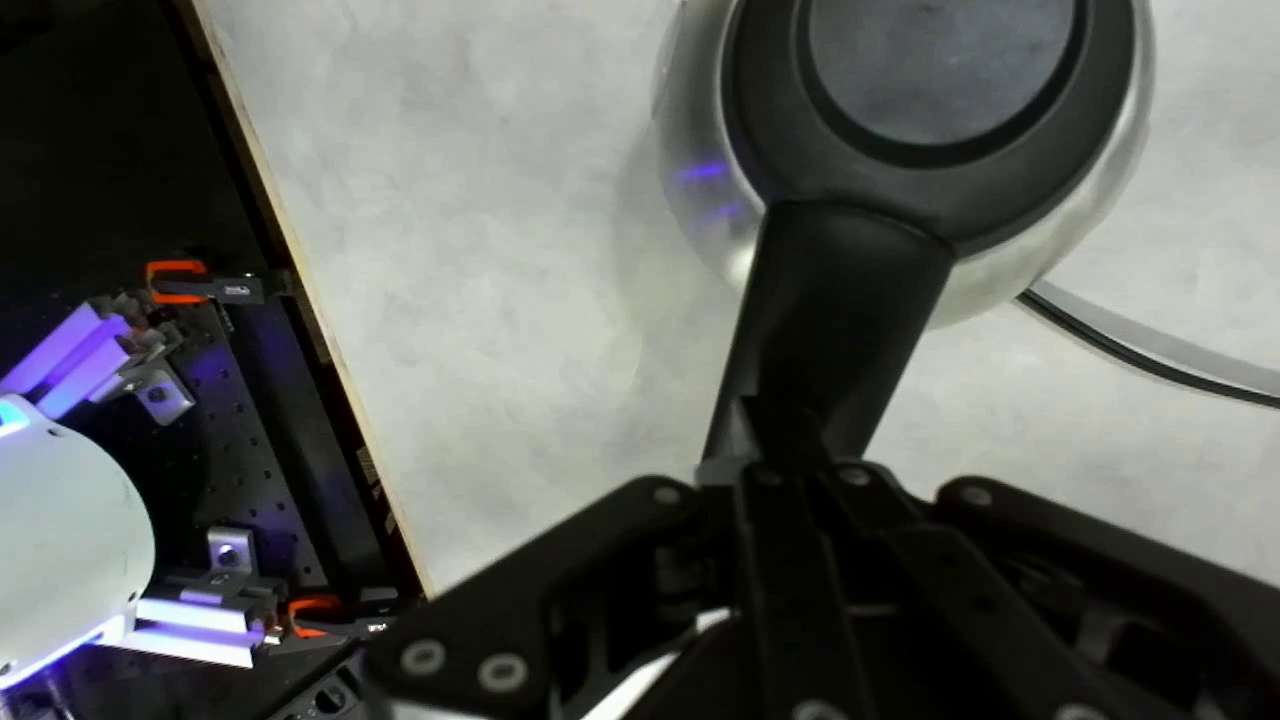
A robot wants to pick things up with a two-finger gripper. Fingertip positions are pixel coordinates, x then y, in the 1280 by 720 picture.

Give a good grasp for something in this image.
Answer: [[210, 254], [222, 308]]

